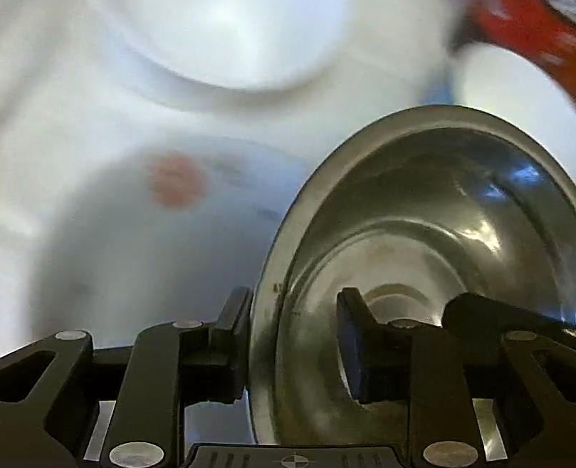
**hey which is further back, pixel x=191, y=338 or pixel x=50, y=241
a: pixel x=191, y=338
b: pixel x=50, y=241**
b

**hey which is further back, pixel x=201, y=58 or pixel x=451, y=377
a: pixel x=451, y=377
b: pixel x=201, y=58**
b

**hey which is further back, pixel x=295, y=454 or pixel x=543, y=91
a: pixel x=295, y=454
b: pixel x=543, y=91**
b

**please estimate depth for pixel x=180, y=99
a: 67.3 centimeters
b: 30.9 centimeters
c: 14.2 centimeters**
b

**need distance pixel x=50, y=241 to pixel x=295, y=454
a: 11.5 centimeters
b: 21.2 centimeters**
b

